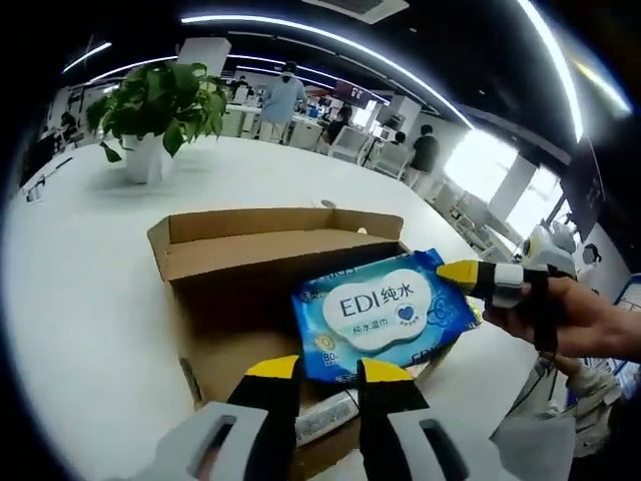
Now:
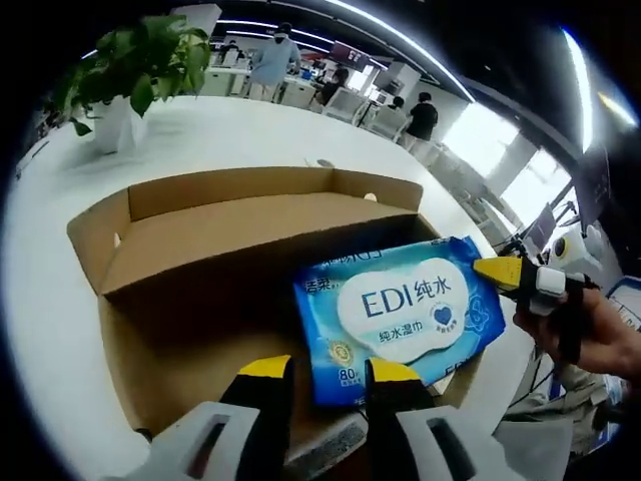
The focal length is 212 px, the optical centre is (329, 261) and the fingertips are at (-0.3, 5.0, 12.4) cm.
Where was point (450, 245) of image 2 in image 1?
[414, 257]
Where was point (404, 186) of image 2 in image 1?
[388, 220]
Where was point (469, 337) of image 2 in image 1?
[433, 330]
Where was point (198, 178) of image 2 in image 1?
[226, 215]
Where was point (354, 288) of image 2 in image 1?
[335, 296]
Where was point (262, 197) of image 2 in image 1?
[277, 232]
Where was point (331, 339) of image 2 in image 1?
[318, 332]
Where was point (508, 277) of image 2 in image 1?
[466, 276]
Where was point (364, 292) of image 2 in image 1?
[342, 298]
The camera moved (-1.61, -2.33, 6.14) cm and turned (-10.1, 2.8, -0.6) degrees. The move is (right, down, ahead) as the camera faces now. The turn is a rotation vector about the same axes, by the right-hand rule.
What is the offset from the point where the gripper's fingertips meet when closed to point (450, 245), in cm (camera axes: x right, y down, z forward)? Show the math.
Same point in image 1: (414, 257)
Lens distortion: too large to triangulate
Depth by eye ≈ 16.4 cm
Right of the camera ≈ 10.6 cm
Down from the camera ≈ -1.4 cm
Offset = (right, down, depth) − fingertips = (10.6, -1.4, 16.4) − (-0.3, 5.0, 12.4) = (10.9, -6.4, 4.0) cm
Is that point where the fingertips would close? no
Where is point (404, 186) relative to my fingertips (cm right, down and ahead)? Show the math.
Same point in image 1: (388, 220)
Lens distortion: too large to triangulate
Depth by eye ≈ 24.7 cm
Right of the camera ≈ 9.5 cm
Down from the camera ≈ -9.5 cm
Offset = (right, down, depth) − fingertips = (9.5, -9.5, 24.7) − (-0.3, 5.0, 12.4) = (9.8, -14.5, 12.3) cm
Is that point where the fingertips would close? no
